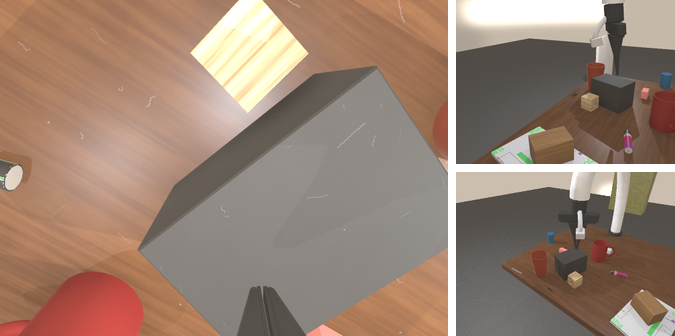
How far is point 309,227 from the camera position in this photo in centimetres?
12.1

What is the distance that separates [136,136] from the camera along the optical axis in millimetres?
199

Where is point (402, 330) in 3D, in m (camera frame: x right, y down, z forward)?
(0.135, 0.123, 0.233)

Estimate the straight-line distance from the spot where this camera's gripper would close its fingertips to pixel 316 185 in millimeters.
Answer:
44

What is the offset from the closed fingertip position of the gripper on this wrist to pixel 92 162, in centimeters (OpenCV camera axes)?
(-10.0, -4.5, 10.2)

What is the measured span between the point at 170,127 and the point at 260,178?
0.099m

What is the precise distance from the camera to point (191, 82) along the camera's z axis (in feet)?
0.621

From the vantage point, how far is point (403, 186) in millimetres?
115

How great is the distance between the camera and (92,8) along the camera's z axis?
0.180 m

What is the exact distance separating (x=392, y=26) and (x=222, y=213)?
15.2 centimetres

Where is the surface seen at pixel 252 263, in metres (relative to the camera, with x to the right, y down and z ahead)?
(0.012, 0.039, 0.125)

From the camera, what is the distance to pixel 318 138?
11.2cm

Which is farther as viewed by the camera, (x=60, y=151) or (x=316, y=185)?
(x=60, y=151)

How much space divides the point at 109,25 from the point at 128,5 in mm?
16

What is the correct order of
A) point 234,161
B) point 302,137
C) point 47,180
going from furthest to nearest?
point 47,180, point 234,161, point 302,137

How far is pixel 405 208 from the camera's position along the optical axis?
11.8 centimetres

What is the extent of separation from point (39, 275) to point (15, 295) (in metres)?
0.028

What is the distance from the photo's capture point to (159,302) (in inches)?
9.13

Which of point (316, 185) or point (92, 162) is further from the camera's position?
point (92, 162)

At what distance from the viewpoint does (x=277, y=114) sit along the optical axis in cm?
15.8

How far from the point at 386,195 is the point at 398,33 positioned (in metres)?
0.116

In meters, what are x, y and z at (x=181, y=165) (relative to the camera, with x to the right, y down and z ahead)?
(-0.028, -0.002, 0.203)

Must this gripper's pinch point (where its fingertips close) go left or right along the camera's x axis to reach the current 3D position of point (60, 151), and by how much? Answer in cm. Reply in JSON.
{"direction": "left", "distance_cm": 12.0}

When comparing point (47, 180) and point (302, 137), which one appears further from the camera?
point (47, 180)

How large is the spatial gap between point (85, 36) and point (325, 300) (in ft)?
0.627

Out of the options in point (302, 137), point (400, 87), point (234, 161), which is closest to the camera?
point (302, 137)
